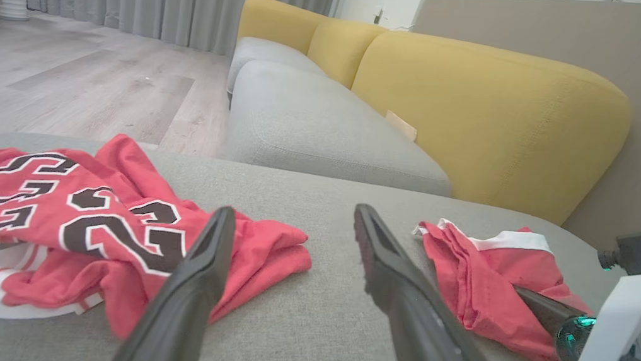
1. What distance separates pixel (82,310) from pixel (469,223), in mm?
497 millimetres.
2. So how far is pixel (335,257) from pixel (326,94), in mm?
948 millimetres.
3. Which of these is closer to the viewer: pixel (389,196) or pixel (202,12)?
Pixel (389,196).
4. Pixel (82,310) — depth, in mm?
182 millimetres.
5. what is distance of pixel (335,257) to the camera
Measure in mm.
310 millimetres.
